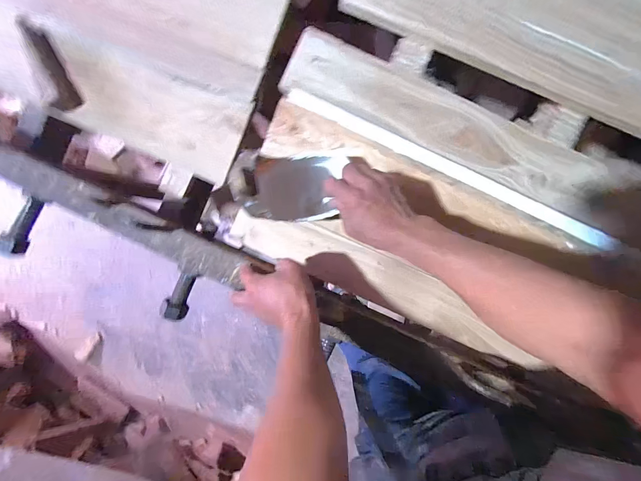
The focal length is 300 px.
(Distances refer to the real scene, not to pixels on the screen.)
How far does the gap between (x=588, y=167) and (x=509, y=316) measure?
1.271ft

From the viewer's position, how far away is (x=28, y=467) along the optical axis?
0.83m

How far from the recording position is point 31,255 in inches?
54.37

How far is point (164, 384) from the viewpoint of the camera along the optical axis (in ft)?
4.55

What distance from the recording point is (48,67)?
55.1cm

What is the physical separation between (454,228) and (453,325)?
18.6cm

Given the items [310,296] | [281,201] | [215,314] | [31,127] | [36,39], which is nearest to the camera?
[310,296]

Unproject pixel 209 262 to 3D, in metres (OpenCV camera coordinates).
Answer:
(-0.187, 0.037, 0.503)

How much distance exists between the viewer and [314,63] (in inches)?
20.68

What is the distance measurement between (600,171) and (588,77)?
159 mm

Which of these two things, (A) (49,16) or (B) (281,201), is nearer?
(B) (281,201)

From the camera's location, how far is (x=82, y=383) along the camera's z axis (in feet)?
4.63

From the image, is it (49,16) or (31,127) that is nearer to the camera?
(49,16)

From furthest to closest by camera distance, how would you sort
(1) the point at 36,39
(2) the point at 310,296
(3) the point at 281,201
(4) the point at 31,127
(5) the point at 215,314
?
(5) the point at 215,314
(4) the point at 31,127
(1) the point at 36,39
(3) the point at 281,201
(2) the point at 310,296

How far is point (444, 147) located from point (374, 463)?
0.54m

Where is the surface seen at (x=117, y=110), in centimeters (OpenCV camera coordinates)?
(-38.8, -24.9, 57.3)

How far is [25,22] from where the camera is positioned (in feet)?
1.77

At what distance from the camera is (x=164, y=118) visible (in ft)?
1.77

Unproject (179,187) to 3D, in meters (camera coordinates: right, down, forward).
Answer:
(-0.274, -0.103, 0.580)

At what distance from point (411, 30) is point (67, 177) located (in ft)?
2.15

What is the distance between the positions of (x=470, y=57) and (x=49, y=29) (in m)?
0.77

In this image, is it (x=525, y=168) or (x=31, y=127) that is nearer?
(x=525, y=168)

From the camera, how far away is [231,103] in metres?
0.54
